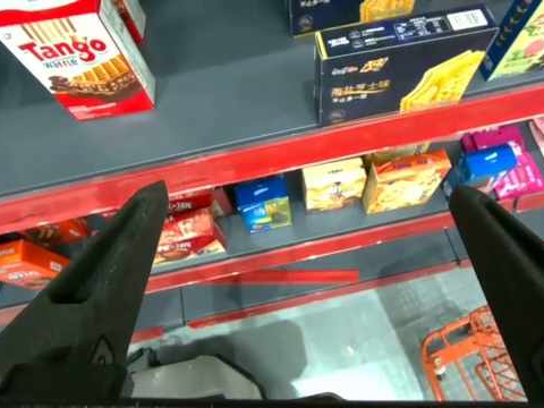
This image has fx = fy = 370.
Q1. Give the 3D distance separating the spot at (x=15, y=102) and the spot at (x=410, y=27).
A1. 44 centimeters

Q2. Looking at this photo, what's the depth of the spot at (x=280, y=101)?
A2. 42 centimeters

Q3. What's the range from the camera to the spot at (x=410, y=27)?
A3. 31 centimeters

